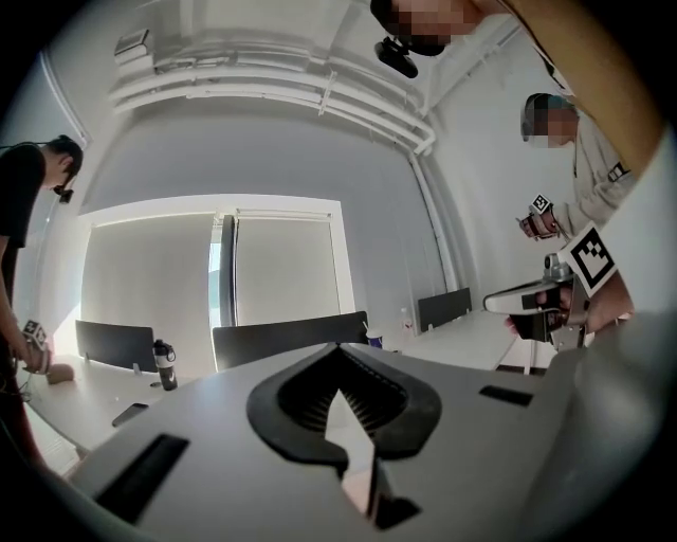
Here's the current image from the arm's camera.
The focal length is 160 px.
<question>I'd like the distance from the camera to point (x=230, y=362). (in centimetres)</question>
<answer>Depth: 57.9 centimetres.</answer>
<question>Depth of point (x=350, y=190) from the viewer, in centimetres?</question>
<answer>Its depth is about 117.2 centimetres.</answer>
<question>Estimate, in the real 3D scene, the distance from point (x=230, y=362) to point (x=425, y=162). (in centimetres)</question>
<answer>269.6 centimetres</answer>
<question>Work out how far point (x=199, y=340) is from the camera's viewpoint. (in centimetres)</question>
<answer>Depth: 68.5 centimetres.</answer>
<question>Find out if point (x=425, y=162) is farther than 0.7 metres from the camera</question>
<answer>Yes</answer>
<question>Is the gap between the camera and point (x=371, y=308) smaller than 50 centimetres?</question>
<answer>No</answer>
